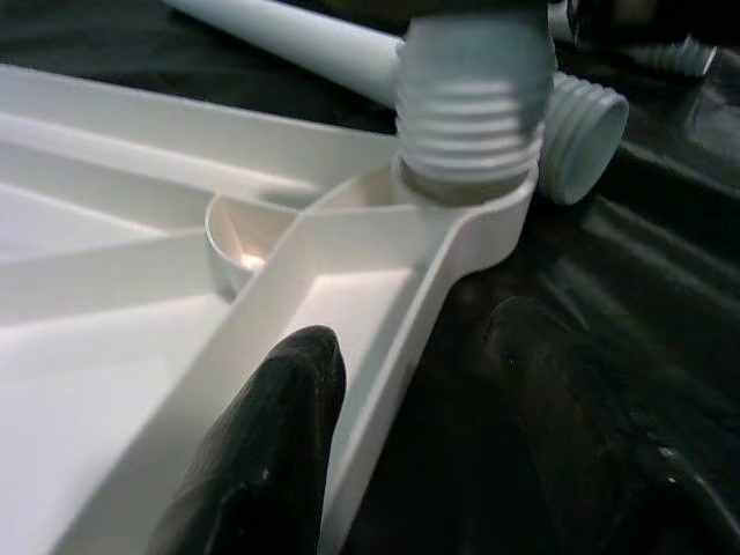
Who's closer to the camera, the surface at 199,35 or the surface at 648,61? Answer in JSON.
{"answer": "surface at 648,61"}

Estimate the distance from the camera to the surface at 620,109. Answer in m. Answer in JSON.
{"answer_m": 0.181}

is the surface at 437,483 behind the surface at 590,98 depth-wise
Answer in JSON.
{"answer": false}

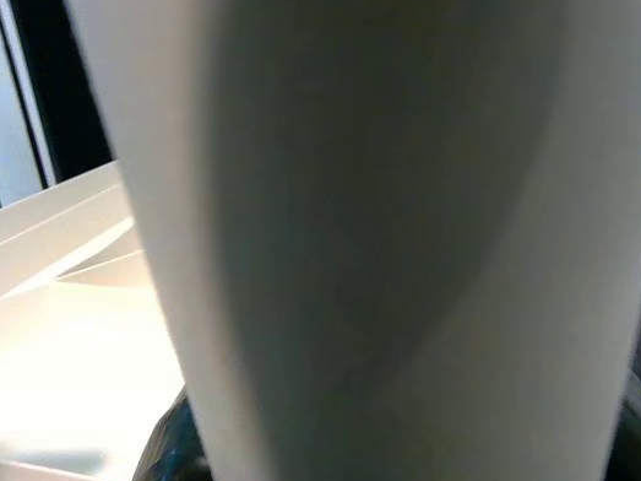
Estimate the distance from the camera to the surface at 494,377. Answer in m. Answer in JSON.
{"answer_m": 0.048}

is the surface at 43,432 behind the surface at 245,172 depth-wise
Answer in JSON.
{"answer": true}

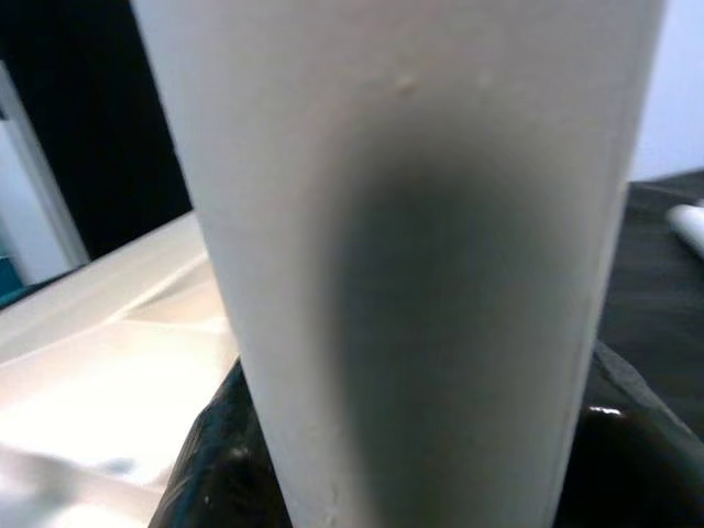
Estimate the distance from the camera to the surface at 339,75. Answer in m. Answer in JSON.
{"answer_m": 0.041}

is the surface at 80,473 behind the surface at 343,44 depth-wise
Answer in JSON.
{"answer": true}

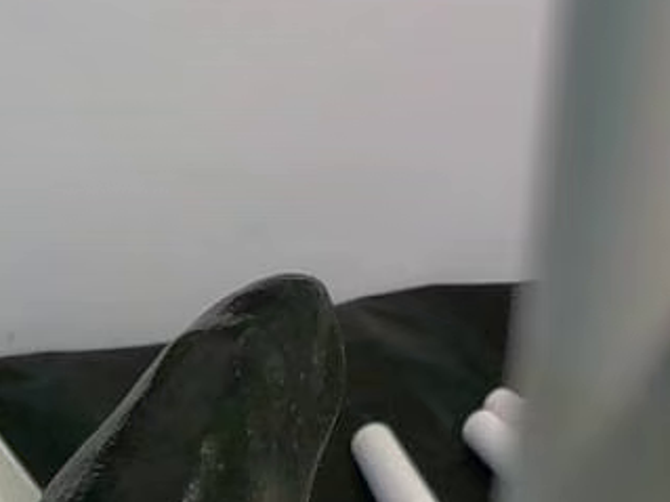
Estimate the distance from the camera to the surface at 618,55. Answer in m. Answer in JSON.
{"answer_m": 0.090}

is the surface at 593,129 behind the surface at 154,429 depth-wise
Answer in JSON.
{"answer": true}

